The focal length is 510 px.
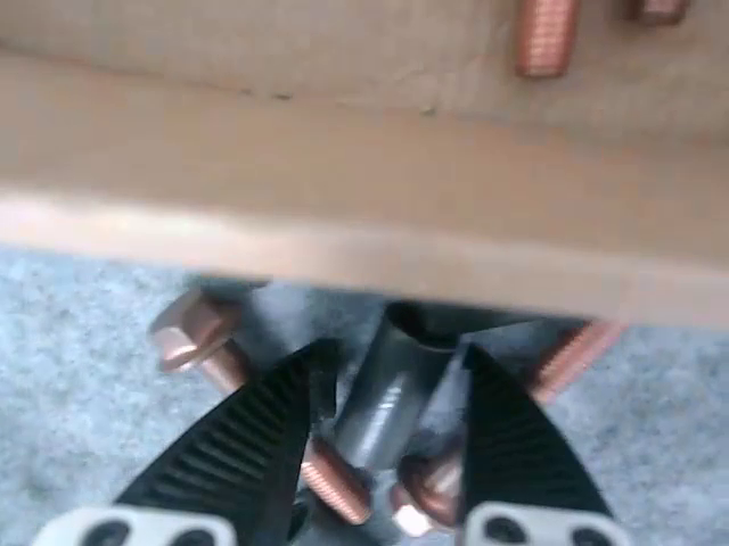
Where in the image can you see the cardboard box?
(342, 216)

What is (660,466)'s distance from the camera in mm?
128

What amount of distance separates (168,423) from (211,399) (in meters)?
0.013

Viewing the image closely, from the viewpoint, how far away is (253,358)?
11.6 centimetres

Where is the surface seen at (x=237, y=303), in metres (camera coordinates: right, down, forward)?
(-0.029, 0.006, 0.110)

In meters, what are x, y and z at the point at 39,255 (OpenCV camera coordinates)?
(-0.069, -0.004, 0.106)

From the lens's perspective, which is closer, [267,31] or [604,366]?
[267,31]

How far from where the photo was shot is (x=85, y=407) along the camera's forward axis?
0.400 feet

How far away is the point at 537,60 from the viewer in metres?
0.080

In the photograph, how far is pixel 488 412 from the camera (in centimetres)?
9.9

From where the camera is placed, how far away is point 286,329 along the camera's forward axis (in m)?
0.112

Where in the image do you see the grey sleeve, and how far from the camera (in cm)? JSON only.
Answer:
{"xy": [387, 410], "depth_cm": 10.3}

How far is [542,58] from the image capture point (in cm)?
8.0

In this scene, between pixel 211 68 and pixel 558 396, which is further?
pixel 558 396

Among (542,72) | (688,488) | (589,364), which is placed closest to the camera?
(542,72)

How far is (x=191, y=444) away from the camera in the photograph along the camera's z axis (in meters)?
0.091

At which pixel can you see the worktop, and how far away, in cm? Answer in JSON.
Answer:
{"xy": [68, 341], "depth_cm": 11.4}

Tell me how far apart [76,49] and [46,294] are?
0.051 meters

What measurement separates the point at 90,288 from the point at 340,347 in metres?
0.054

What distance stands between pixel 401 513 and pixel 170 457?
0.056m
